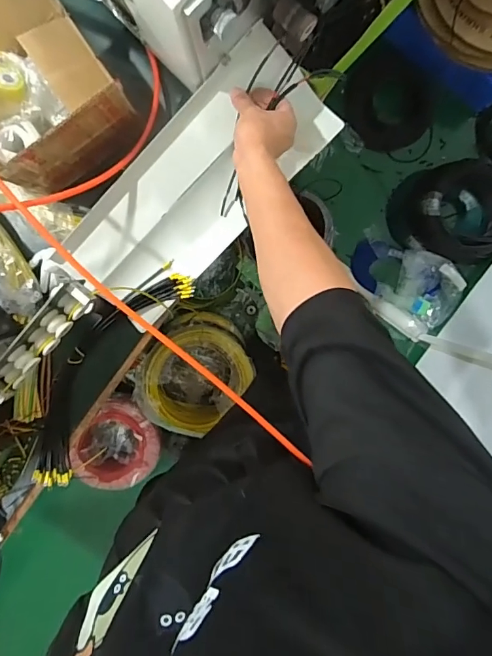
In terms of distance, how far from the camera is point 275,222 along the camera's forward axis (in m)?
0.453

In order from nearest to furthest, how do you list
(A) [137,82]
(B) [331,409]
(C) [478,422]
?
(B) [331,409]
(A) [137,82]
(C) [478,422]

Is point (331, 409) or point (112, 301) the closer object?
point (331, 409)

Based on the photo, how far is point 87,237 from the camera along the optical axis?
63.6 centimetres

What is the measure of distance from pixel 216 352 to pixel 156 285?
68.0 centimetres

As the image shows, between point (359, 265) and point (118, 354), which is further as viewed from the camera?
point (359, 265)

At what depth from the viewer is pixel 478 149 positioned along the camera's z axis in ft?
4.536

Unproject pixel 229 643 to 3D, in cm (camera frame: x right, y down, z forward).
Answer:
(-0.9, 17.5, 25.1)

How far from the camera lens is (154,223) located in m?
0.648

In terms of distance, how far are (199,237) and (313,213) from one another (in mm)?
683

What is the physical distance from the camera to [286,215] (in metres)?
0.455

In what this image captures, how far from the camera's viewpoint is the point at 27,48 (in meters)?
0.542

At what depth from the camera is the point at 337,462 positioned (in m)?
0.283

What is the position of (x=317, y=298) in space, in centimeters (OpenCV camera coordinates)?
(6.5, -2.8, 39.4)

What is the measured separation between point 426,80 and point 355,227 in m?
0.490

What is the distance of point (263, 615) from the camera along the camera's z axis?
255mm

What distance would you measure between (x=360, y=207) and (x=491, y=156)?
1.491 ft

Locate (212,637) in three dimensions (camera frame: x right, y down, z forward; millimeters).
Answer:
(-20, 179, 261)

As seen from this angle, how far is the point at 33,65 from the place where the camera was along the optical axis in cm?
54.8

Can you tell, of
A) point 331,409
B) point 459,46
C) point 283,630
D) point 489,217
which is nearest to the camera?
point 283,630

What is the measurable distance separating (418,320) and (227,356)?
643 millimetres

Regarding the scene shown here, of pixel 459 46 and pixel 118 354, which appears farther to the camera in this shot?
pixel 459 46

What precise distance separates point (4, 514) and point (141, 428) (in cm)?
67.7
